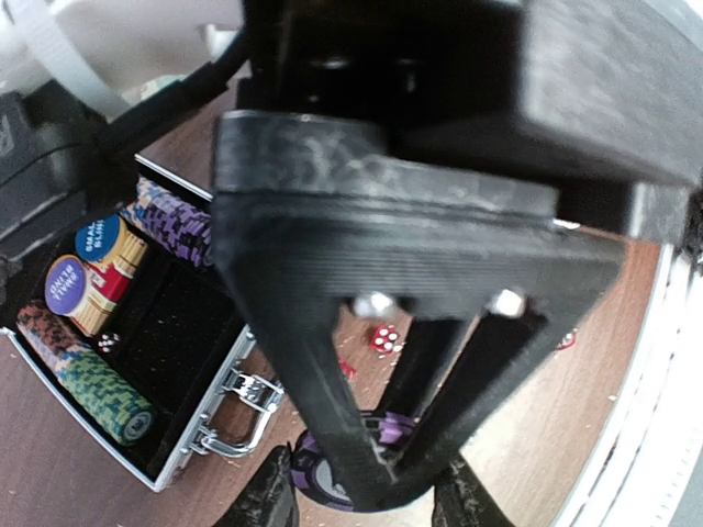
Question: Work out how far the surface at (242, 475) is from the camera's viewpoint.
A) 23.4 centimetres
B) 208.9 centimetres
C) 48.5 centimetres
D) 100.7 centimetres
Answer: A)

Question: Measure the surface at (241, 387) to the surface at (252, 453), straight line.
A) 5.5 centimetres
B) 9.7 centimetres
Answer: A)

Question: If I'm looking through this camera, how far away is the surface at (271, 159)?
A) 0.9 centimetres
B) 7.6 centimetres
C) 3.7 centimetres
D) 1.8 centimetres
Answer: C)

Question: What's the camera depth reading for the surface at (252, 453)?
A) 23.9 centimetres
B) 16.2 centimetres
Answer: A)

